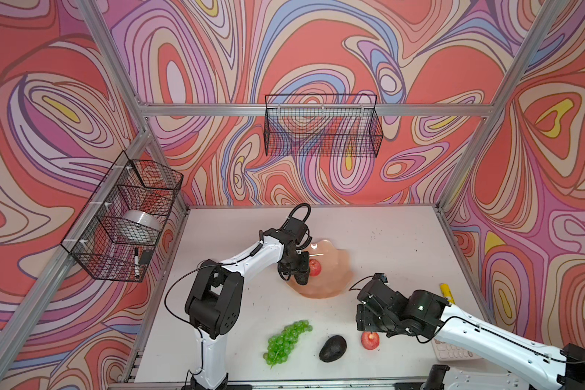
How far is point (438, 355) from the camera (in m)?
0.821
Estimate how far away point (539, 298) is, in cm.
76.0
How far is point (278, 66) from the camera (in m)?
0.846
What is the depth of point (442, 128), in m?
1.011
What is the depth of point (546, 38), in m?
0.754
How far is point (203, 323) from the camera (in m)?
0.522
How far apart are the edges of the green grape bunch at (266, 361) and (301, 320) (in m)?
0.161
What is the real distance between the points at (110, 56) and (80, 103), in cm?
19.2
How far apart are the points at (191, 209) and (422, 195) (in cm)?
108.0
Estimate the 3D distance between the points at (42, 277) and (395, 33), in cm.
109.0
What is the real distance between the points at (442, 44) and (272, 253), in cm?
80.1
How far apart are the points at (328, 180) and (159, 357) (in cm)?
89.5
